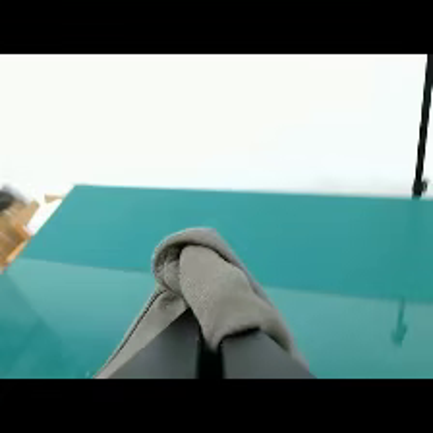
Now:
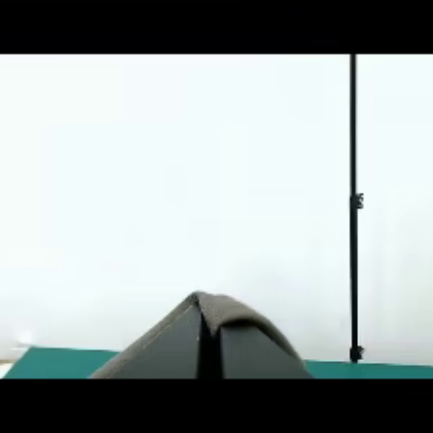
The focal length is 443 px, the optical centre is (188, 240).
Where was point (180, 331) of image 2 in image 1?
on the gripper
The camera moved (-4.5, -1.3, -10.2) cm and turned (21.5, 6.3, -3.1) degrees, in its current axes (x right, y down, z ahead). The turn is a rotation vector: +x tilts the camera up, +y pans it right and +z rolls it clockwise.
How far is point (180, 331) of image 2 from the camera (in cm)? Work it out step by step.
Same point in image 1: it moves with the camera, so can't triangulate
Estimated depth ≈ 16.6 cm
